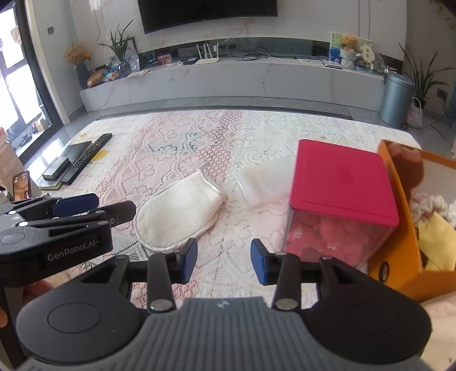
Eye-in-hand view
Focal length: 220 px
- camera-to-orange box distance: 16.7cm.
- measured distance the brown plush toy located at [407, 163] to the mitt located at [179, 211]: 36.3cm.
- the mitt width across: 15.7cm.
